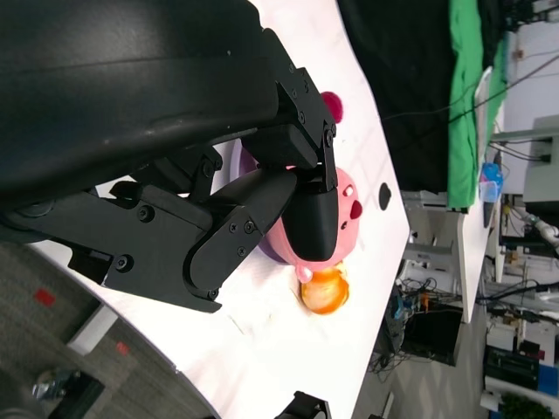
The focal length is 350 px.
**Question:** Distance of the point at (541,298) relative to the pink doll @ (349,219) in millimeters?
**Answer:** 2539

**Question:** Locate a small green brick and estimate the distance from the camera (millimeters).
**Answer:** no small green brick in view

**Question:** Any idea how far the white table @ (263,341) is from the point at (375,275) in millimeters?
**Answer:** 373

